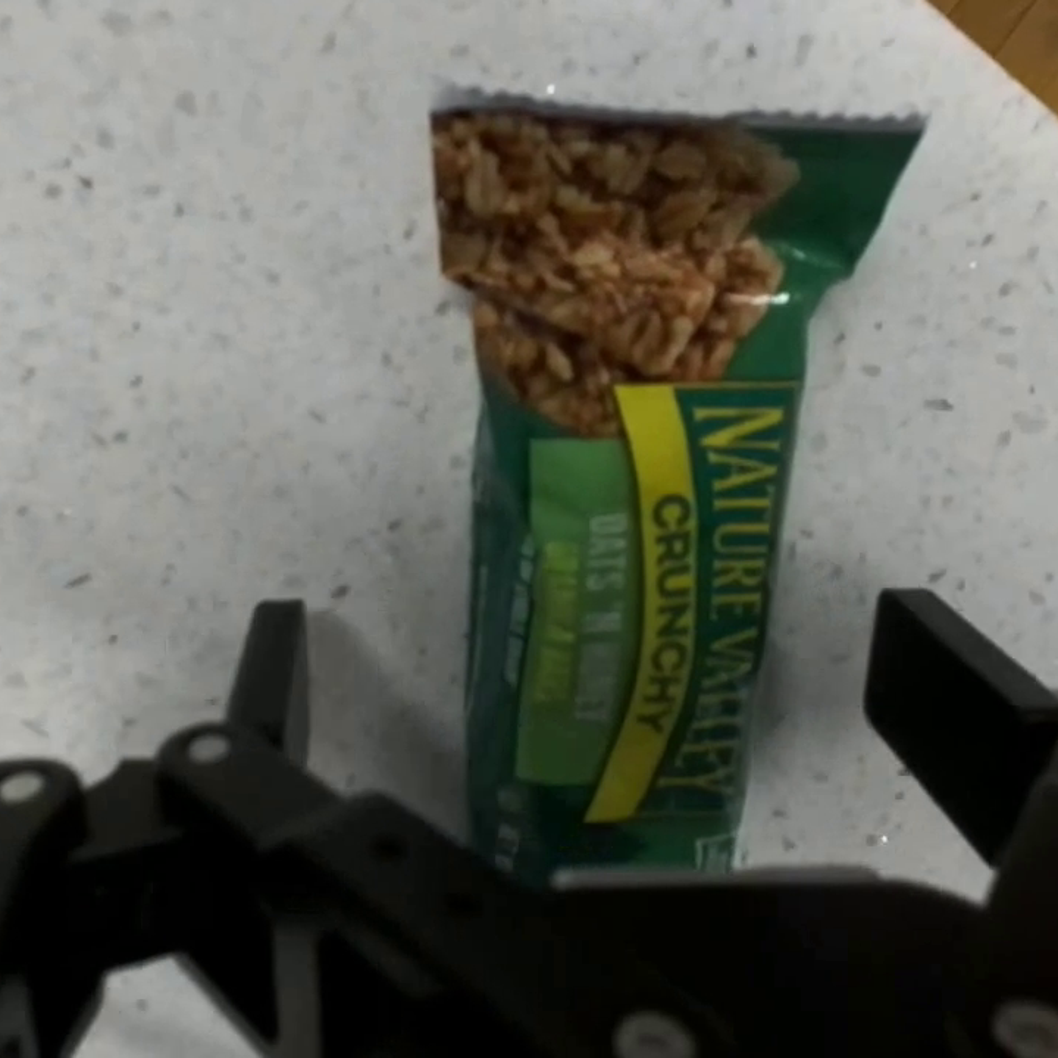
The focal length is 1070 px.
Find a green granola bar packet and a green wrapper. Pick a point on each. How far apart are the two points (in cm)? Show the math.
Green granola bar packet: at (654, 237), depth ≈ 13.7 cm
Green wrapper: at (629, 523), depth ≈ 14.3 cm
Gap in the image plane ≈ 3.7 cm
Depth gap = 14.3 - 13.7 = 0.6 cm
Distance = √(gap in the image plane² + depth gap²) = √(3.7² + 0.6²) = 3.7 cm
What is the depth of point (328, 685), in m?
0.17
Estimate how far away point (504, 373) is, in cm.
14.1
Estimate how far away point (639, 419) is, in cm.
13.9
